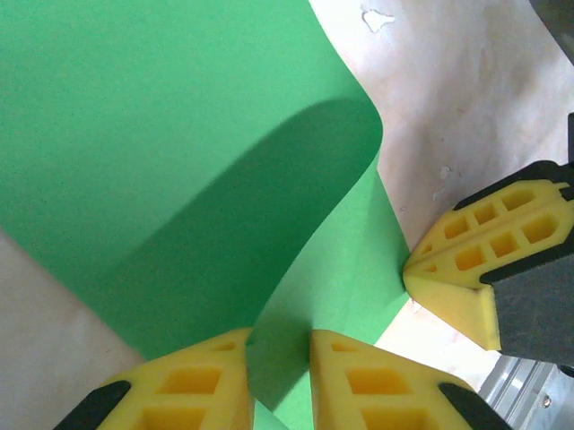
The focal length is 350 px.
Side of the green sheet @ (190, 143) with respect to the end effector: left or right? Reply in plain English.
Easy: left.
in my own camera frame should I move up or down so I'm pointing straight at the green sheet @ (190, 143)
Reply in plain English.
The answer is up.
In the approach direction, what's the distance between the fingertips and the green sheet @ (190, 143)? Reply in plain English.
About 1.9 cm, forward only.
